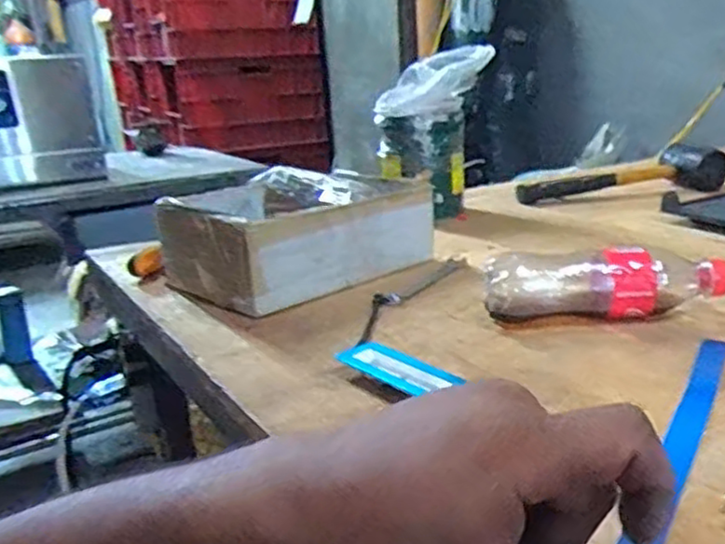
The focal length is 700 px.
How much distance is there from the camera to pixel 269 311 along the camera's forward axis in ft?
1.963

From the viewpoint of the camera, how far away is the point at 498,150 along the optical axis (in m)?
1.640

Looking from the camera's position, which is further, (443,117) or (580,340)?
(443,117)

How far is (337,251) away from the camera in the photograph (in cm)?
63.5

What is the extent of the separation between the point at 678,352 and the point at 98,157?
4.941ft

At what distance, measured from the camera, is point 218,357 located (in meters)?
0.524

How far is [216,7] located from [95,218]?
3.030 ft

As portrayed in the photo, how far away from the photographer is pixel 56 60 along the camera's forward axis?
1.573 metres

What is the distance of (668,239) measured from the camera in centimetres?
77.5

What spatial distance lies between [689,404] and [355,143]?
200.2 centimetres

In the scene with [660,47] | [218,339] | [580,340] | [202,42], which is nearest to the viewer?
[580,340]

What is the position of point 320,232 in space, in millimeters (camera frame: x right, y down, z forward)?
(-34, -33, 613)

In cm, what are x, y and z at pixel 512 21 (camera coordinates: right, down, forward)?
(34.6, -56.9, 160.7)

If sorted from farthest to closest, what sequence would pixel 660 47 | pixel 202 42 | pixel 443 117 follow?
pixel 202 42 → pixel 660 47 → pixel 443 117

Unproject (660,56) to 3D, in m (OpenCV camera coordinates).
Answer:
(0.656, -0.476, 1.511)

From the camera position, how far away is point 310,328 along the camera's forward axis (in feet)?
1.841

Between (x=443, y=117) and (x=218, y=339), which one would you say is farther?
(x=443, y=117)

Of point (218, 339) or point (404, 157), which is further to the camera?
point (404, 157)

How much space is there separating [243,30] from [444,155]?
1.620 m

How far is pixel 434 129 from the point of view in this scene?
2.799 feet

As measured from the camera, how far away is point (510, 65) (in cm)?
163.4

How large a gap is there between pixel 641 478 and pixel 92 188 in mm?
1618

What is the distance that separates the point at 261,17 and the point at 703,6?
4.413 ft
